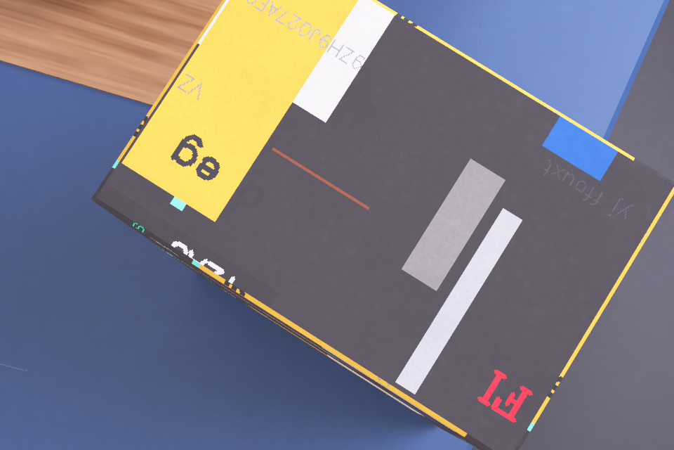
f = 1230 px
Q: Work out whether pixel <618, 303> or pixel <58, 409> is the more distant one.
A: Probably pixel <618, 303>.
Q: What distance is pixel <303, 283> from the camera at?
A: I'd estimate 0.230 metres.
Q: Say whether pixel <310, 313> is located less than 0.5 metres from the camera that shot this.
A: Yes
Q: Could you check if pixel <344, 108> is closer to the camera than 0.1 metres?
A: No
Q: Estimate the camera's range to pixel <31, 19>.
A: It's roughly 0.407 metres from the lens.
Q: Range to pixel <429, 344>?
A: That's 0.228 metres.
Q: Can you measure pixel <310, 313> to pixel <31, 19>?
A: I'd say 0.219 metres.
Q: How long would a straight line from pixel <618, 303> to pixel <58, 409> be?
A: Roughly 0.897 metres.
